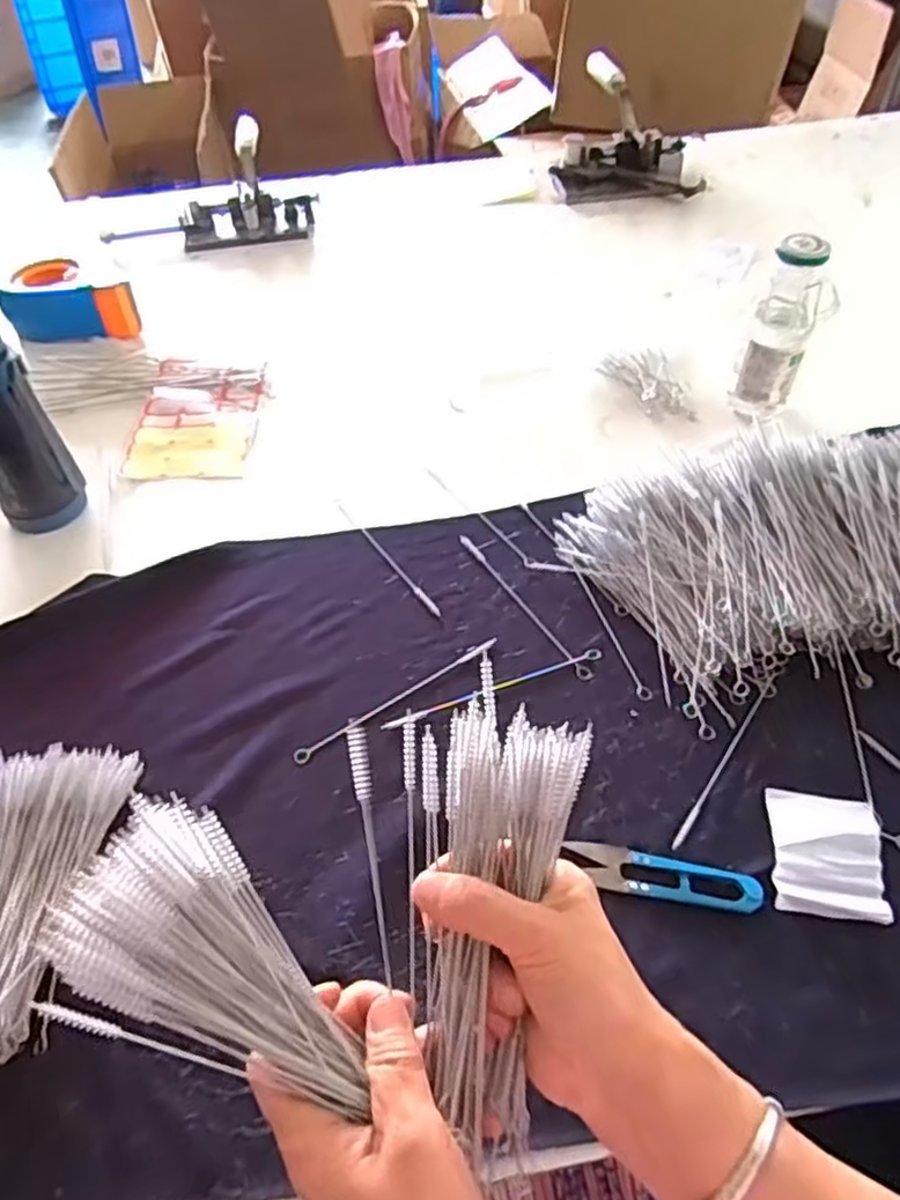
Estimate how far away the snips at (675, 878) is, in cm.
49.1
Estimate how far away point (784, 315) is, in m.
0.705
